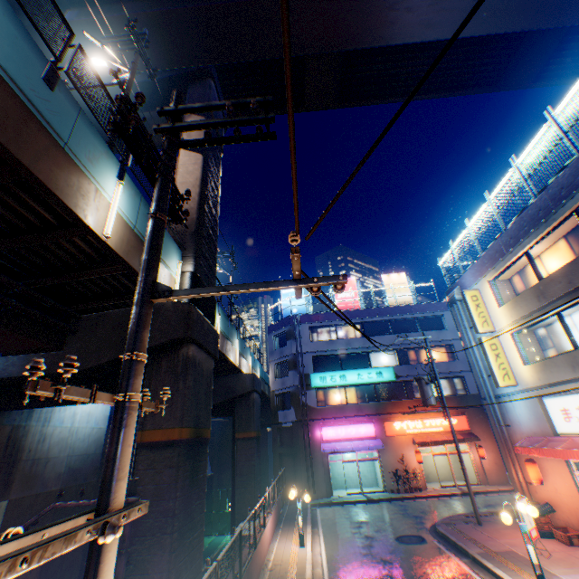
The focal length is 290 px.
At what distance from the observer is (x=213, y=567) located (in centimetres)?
605

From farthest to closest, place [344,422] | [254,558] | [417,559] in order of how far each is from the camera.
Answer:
[344,422]
[417,559]
[254,558]

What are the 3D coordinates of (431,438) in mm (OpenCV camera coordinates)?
(11959, 12490, 24297)

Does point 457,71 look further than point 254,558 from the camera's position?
Yes

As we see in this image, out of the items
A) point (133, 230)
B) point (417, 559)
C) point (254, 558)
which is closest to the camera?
point (133, 230)

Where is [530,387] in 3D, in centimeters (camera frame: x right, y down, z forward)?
(1118, 455, 1342)

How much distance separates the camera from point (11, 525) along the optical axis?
12.8 m

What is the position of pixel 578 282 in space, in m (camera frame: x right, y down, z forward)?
(10.68, -0.25, 10.70)

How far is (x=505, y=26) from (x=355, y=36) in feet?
27.9

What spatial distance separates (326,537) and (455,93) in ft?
96.3

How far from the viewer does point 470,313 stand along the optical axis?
52.4 feet

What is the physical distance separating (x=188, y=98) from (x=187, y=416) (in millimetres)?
17339

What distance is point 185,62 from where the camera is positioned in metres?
16.8

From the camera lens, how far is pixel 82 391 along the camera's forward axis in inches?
93.7

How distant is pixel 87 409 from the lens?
1791 centimetres

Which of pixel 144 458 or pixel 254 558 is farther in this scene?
pixel 254 558

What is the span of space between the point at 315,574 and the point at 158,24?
86.1 feet

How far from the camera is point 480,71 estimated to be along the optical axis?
787 inches

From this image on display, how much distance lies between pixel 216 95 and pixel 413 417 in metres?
29.4

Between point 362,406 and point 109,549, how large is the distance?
2629cm

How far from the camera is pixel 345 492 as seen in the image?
24.2 meters

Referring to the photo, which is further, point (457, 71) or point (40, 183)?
point (457, 71)

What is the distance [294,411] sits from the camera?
86.2 feet
